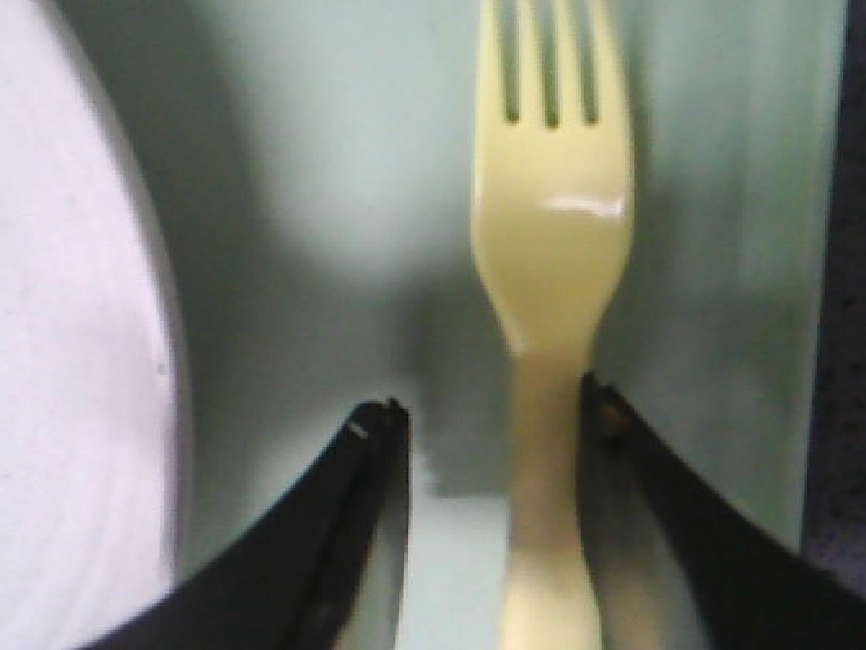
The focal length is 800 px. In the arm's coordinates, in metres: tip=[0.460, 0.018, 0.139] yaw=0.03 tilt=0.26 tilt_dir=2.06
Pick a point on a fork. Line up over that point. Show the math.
Fork: at (550, 166)
Spot straight below the gripper: (503, 429)
Error right in the image ≈ 0.008 m
Error up in the image ≈ 0.042 m
Image right, in the arm's axes = (cos(yaw), sin(yaw)) = (cos(0.03), sin(0.03)) = (1.000, 0.030)
Image up, in the arm's axes = (-sin(yaw), cos(yaw)) = (-0.030, 1.000)
Move = error right × image right + error up × image up = 0.008 × (1.000, 0.030) + 0.042 × (-0.030, 1.000) = (0.007, 0.042) m
Target = tip + move = (0.460, 0.018) + (0.007, 0.042) = (0.467, 0.060) m
Distance to move = √(0.007² + 0.042²) = 0.043 m
Lined up already (within 0.02 m)? 0.043 ≥ 0.02, so no
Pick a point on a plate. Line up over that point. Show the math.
Plate: at (71, 482)
Spot straight below the gripper: (503, 429)
Error right in the image ≈ -0.076 m
Error up in the image ≈ -0.013 m
Image right, in the arm's axes = (cos(yaw), sin(yaw)) = (cos(0.03), sin(0.03)) = (1.000, 0.030)
Image up, in the arm's axes = (-sin(yaw), cos(yaw)) = (-0.030, 1.000)
Move = error right × image right + error up × image up = -0.076 × (1.000, 0.030) + (-0.013) × (-0.030, 1.000) = (-0.076, -0.015) m
Target = tip + move = (0.460, 0.018) + (-0.076, -0.015) = (0.384, 0.003) m
Distance to move = √((-0.076)² + (-0.015)²) = 0.077 m
Lined up already (within 0.02 m)? 0.077 ≥ 0.02, so no
